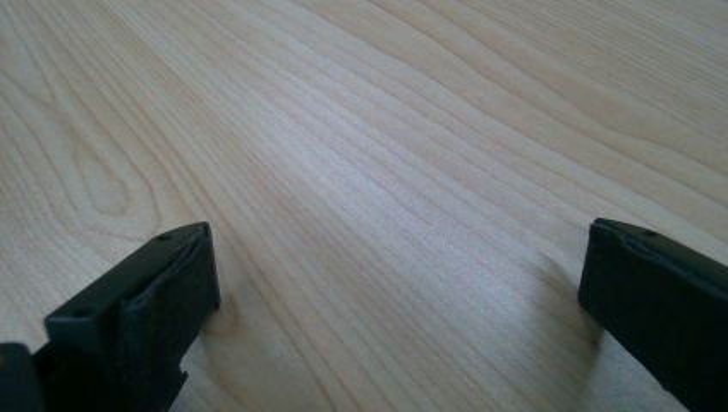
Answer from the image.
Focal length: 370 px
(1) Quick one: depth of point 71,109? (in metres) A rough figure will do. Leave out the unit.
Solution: 0.12
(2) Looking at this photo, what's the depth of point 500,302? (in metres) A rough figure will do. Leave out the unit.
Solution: 0.09
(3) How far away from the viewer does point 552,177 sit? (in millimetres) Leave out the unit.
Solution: 111
